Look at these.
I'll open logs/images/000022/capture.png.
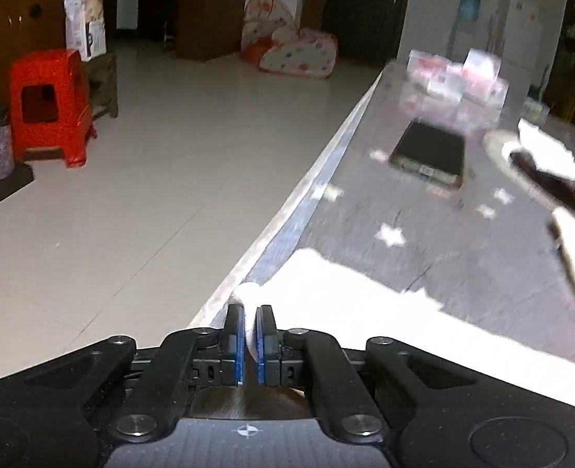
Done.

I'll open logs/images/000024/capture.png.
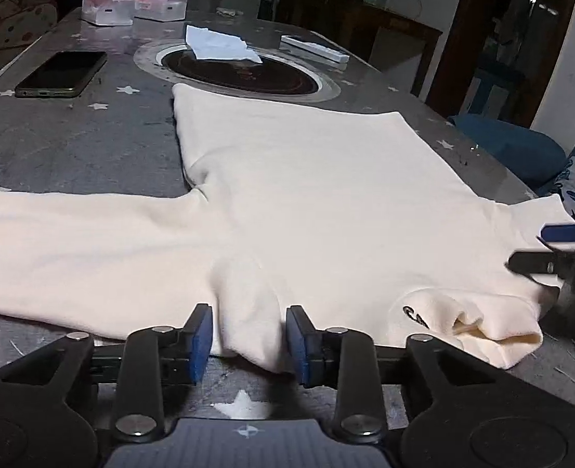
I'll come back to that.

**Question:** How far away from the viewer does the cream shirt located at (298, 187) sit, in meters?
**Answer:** 0.28

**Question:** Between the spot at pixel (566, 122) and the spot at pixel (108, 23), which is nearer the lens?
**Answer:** spot at pixel (108, 23)

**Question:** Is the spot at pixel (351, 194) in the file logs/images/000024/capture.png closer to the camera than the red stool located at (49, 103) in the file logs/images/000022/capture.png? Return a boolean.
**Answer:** True

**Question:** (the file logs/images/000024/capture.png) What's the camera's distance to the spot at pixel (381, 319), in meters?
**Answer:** 0.19

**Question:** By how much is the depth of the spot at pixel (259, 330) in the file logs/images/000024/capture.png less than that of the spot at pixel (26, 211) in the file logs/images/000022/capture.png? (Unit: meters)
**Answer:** 1.14

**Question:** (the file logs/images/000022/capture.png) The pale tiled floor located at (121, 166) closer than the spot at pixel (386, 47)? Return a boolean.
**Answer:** True

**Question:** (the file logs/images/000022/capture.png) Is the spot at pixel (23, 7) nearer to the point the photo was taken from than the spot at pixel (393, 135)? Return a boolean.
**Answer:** False

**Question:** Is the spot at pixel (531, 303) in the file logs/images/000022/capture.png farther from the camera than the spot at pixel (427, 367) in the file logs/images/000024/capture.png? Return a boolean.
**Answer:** True

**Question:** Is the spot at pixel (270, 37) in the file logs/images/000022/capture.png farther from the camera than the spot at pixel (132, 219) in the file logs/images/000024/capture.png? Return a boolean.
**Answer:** True

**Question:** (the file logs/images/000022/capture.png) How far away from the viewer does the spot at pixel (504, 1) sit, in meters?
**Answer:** 3.37

